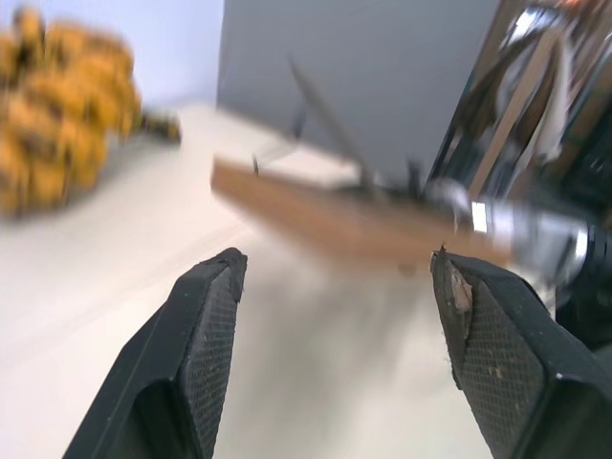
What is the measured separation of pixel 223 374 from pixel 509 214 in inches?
14.08

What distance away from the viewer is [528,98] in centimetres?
107.1

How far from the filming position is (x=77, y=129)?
0.398 m

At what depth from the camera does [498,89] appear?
1112 millimetres

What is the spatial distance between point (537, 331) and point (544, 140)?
46.14 inches

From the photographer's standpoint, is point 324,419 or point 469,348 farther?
point 324,419

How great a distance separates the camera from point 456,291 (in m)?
0.087

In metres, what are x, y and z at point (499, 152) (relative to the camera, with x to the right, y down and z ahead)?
(0.600, -0.244, 1.171)

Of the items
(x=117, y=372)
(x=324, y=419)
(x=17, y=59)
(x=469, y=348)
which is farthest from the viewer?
(x=17, y=59)

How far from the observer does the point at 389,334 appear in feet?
1.197

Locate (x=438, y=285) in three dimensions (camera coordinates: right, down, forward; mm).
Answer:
(34, 14, 99)

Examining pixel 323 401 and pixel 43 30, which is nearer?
pixel 323 401

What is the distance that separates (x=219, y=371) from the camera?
0.077 meters

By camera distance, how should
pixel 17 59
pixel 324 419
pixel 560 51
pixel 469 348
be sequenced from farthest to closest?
pixel 560 51
pixel 17 59
pixel 324 419
pixel 469 348

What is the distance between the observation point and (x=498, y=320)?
0.070 m

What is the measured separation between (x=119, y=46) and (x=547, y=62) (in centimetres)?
104.5

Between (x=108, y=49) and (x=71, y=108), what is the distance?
0.345 feet

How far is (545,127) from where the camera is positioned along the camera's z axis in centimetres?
101.2

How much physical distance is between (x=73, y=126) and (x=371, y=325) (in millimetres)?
369

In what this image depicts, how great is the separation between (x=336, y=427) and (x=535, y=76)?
3.673 ft

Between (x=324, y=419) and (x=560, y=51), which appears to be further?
(x=560, y=51)

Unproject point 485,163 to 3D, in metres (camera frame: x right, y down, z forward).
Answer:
(0.573, -0.218, 1.210)

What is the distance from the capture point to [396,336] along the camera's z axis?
364mm
